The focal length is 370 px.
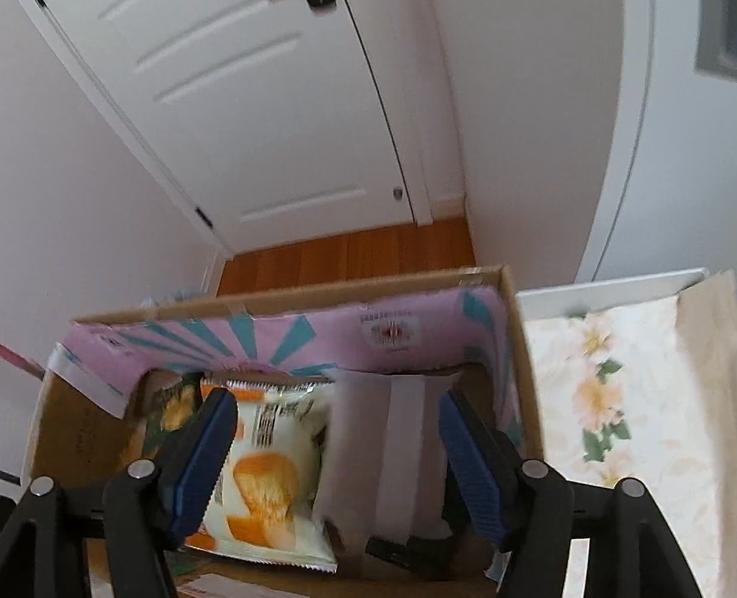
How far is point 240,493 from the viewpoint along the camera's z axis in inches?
6.92

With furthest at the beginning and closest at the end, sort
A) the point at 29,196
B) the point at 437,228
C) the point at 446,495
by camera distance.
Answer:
the point at 437,228 > the point at 29,196 > the point at 446,495

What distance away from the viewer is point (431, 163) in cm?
109.4

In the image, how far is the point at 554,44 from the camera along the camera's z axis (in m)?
0.175

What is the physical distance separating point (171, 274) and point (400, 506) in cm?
123.9

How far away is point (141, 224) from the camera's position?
101.5 cm

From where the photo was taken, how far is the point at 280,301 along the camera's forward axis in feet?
0.583

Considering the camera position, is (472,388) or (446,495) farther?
(472,388)

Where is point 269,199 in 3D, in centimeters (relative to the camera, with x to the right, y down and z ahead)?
(-34.3, -35.1, 122.0)

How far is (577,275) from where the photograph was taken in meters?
0.250

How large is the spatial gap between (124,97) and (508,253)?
111.7cm

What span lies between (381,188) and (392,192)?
0.136ft

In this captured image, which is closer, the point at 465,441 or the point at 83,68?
the point at 465,441

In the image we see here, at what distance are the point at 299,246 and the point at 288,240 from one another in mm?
57

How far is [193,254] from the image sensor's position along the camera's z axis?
1.280 metres

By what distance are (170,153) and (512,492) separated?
4.148ft

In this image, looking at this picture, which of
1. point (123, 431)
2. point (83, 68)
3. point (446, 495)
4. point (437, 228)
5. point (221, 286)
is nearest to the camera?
point (446, 495)

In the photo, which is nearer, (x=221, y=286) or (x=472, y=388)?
(x=472, y=388)

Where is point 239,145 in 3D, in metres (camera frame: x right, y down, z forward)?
(-0.390, -0.480, 1.013)

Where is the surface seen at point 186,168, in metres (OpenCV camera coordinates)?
(-0.604, -0.446, 1.064)

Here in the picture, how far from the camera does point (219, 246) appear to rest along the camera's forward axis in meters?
1.402

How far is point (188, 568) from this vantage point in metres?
0.155

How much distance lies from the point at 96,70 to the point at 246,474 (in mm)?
1168
